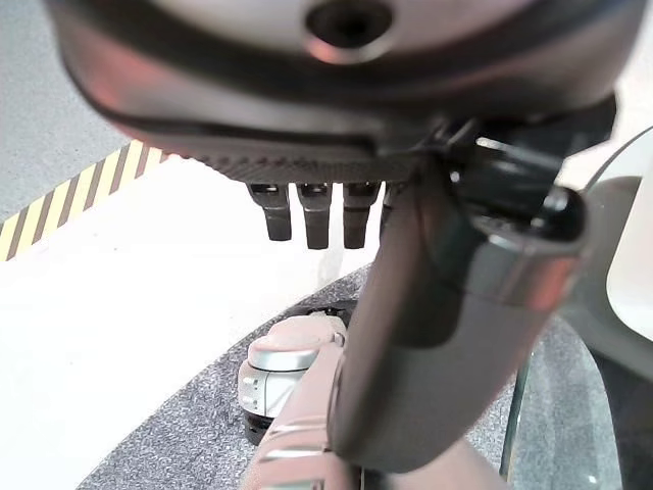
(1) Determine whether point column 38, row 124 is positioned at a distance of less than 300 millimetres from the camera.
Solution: No.
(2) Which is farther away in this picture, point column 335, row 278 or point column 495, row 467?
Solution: Point column 335, row 278.
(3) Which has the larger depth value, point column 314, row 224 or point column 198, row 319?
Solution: Point column 198, row 319.
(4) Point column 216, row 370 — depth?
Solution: 613 millimetres.
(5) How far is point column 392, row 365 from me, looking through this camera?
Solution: 67 millimetres.
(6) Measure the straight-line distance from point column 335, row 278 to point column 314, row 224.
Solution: 470 millimetres.
